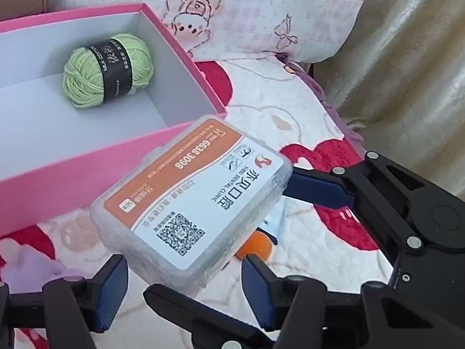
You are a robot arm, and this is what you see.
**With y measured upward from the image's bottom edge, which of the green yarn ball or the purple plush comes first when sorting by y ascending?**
The purple plush

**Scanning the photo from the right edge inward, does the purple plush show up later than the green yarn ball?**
Yes

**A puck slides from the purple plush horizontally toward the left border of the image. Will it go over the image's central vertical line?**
No

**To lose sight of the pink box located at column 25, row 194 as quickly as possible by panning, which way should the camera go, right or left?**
Right

